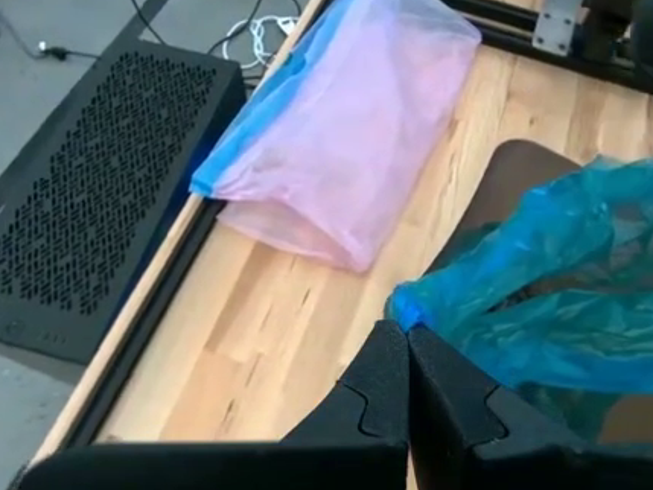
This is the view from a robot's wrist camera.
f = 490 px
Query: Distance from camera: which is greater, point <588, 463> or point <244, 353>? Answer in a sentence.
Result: It's point <244, 353>.
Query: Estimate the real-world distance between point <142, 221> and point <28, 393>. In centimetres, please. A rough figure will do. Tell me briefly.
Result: Around 75 cm.
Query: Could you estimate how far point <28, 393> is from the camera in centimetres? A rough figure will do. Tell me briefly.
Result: 125 cm.
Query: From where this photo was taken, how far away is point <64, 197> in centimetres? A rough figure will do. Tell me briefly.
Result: About 82 cm from the camera.
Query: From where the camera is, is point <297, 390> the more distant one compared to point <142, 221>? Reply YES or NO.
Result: NO
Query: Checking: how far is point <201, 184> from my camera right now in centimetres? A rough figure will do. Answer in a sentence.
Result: Its depth is about 55 cm.
